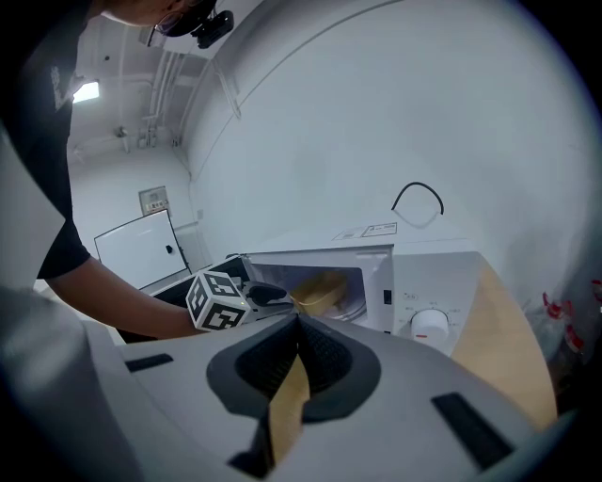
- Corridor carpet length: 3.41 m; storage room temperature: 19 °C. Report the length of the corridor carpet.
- The corridor carpet is 3.41 m long.
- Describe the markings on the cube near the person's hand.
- The cube has black and white square patterns like fiducial markers on its faces.
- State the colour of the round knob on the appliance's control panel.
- White
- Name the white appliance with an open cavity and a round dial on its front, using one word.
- Microwave
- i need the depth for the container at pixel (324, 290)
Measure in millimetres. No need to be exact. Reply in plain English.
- Close to 407 millimetres.
